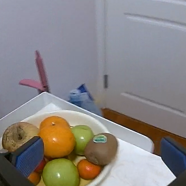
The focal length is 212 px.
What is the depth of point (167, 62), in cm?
121.1
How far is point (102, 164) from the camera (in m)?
0.301
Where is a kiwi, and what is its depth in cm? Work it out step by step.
Location: (101, 148)
Edges: (89, 141), (116, 156)
Size in pixels = √((116 − 89)² + (156 − 141)²) = 31 px
Actual size ≈ 4.5 cm
Distance = focal length × actual size ÷ size in pixels = 212 × 4.5 ÷ 31 = 30.8 cm
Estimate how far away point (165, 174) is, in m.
0.327
